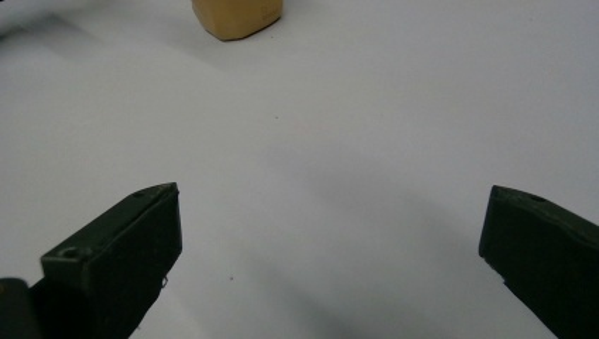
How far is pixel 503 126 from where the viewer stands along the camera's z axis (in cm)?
17.5

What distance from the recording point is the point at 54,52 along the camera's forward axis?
337mm

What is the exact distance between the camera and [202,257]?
0.511 feet

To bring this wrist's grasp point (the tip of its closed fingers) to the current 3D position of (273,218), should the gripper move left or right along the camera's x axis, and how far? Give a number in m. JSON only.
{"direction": "left", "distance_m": 0.022}

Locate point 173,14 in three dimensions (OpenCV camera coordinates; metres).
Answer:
(-0.143, -0.175, 0.346)

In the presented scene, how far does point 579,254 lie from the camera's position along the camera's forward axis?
61mm

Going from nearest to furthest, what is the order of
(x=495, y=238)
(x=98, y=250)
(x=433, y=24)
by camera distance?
(x=98, y=250) → (x=495, y=238) → (x=433, y=24)

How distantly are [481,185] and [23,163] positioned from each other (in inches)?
12.00

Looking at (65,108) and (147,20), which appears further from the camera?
(147,20)

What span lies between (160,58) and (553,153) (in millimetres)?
309

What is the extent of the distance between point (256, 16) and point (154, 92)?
11.4 centimetres

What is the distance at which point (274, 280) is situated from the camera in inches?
5.62

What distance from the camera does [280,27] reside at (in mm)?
290

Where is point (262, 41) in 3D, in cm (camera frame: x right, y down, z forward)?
(-3.4, -11.6, 27.9)

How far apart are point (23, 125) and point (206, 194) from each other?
0.659 feet

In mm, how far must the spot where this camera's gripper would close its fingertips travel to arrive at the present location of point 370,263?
52

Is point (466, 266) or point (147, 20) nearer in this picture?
point (466, 266)

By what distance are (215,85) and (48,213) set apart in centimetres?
14.3

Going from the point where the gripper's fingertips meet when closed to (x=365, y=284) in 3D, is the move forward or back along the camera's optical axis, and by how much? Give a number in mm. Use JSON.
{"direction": "forward", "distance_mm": 22}

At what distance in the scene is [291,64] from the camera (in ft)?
0.813

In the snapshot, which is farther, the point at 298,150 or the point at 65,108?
the point at 65,108

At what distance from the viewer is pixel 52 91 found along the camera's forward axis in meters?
0.284

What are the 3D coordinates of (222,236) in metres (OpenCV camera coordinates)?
(-0.040, 0.035, 0.162)

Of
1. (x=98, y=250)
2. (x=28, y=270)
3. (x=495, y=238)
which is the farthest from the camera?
(x=28, y=270)

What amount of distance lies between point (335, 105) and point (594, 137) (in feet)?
0.466

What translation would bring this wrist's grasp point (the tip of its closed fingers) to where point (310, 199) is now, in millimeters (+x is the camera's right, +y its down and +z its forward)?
(-3, 10, 54)

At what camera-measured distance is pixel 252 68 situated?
0.253 metres
